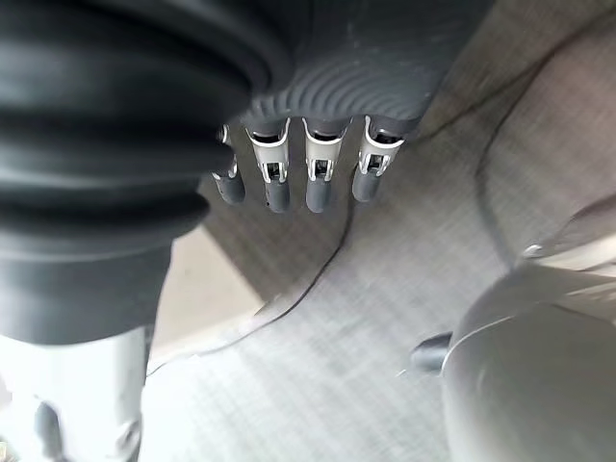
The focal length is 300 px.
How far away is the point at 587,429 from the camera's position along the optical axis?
0.400 ft

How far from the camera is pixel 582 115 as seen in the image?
467 mm

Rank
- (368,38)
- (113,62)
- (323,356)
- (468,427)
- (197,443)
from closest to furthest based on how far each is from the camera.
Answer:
(113,62), (368,38), (468,427), (323,356), (197,443)

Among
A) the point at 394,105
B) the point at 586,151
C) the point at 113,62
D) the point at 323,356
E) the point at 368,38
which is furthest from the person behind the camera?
the point at 323,356

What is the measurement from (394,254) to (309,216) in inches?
7.78

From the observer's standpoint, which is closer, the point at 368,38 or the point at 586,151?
the point at 368,38

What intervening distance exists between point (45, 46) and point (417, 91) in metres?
0.08

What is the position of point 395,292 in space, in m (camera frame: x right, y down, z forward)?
(0.202, 0.091, 0.609)

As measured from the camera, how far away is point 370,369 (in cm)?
64.6

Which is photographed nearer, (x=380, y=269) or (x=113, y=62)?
(x=113, y=62)

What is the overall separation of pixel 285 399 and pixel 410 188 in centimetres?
56.9

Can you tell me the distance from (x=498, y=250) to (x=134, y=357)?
1.959ft

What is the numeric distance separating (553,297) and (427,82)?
0.18 meters

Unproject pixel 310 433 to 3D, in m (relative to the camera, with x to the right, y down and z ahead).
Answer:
(0.038, 0.443, 0.723)

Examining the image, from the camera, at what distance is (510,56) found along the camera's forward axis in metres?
0.50

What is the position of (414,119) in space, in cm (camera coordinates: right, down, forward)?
(4.4, -4.7, 11.2)

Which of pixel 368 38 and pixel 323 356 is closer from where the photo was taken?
pixel 368 38

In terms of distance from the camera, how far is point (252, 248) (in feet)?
2.46

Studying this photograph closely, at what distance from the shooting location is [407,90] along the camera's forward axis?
0.272ft

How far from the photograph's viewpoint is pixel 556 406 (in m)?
0.14

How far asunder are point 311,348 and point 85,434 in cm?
63.1

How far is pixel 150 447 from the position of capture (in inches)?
38.94

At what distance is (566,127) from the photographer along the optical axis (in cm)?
47.7
